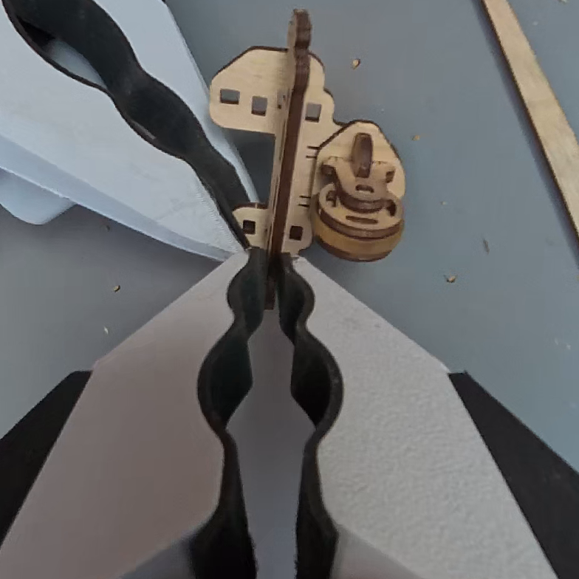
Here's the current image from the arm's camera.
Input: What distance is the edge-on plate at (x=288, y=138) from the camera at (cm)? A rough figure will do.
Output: about 13 centimetres
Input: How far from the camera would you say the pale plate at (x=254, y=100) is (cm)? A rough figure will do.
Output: about 14 centimetres
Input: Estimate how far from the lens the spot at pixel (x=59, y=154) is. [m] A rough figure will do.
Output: about 0.13 metres
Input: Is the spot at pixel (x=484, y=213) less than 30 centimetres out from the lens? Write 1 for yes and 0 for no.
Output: 1
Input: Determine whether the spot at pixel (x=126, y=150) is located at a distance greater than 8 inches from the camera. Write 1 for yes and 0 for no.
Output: 0
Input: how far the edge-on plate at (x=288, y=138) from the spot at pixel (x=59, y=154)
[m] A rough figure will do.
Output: about 0.05 metres
